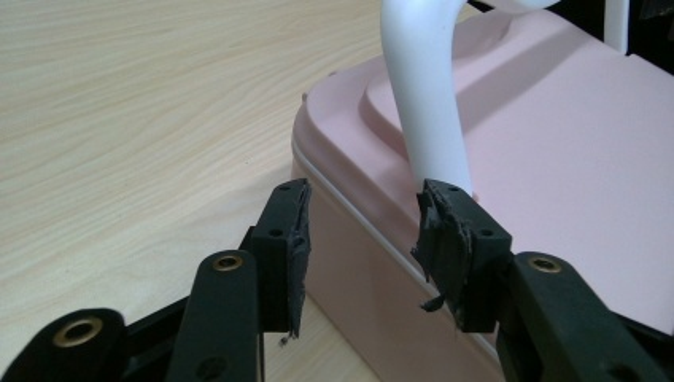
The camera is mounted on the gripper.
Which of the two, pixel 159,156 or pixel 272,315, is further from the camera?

pixel 159,156

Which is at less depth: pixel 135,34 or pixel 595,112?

pixel 595,112

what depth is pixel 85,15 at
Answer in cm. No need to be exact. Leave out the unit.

37

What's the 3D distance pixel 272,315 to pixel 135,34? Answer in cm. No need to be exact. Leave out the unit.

40

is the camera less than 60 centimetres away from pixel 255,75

Yes.

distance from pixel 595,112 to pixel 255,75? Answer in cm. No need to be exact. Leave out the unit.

30

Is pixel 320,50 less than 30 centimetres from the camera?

No.

